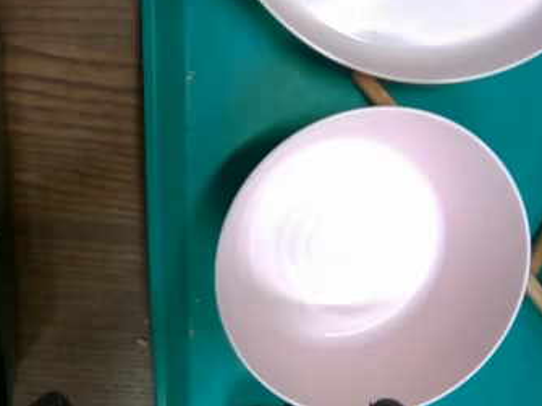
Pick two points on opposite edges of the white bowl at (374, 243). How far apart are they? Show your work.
Actual size ≈ 12.4 cm
Edge pixels: (258, 377), (488, 147)
Size in the image = √((488 - 258)² + (377 - 147)²) = 325 px
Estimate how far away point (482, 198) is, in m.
0.206
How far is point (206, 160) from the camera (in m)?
0.226
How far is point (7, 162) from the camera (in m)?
0.218
